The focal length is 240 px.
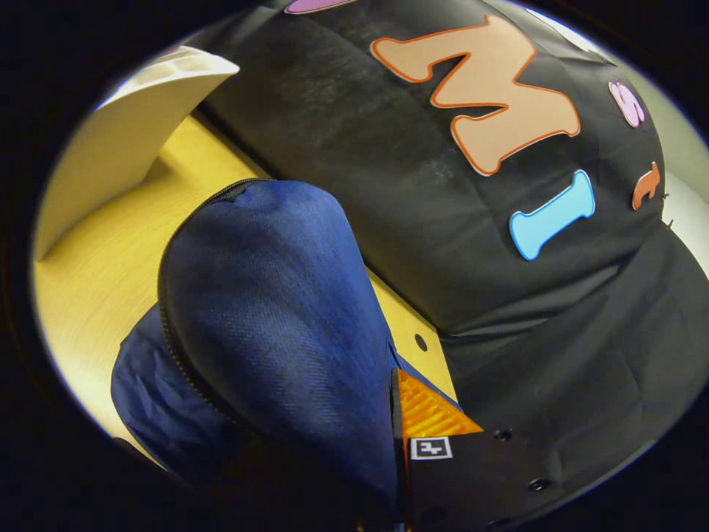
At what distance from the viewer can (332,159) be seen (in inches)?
15.26

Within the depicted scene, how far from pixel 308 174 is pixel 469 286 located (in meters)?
0.485

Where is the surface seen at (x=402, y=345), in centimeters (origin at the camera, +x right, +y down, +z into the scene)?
(9.8, 18.9, 46.8)

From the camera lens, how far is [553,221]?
1.385 feet

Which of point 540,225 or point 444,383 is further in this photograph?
point 444,383

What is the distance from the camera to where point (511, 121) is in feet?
0.936

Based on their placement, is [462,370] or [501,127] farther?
[462,370]

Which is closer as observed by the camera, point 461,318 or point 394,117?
point 394,117

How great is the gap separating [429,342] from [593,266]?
639mm

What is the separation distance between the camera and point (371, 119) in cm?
33.2

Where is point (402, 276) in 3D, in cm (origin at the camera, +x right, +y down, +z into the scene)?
(11.2, 2.9, 55.4)

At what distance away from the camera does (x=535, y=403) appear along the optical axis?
0.541m

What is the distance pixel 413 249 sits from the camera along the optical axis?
19.78 inches

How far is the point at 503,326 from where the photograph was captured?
26.25 inches

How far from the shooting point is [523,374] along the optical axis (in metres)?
0.637

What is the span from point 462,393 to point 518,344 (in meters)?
0.318

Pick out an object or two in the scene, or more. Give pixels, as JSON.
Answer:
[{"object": "schoolbag", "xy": [270, 309]}]

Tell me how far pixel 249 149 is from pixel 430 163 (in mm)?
346
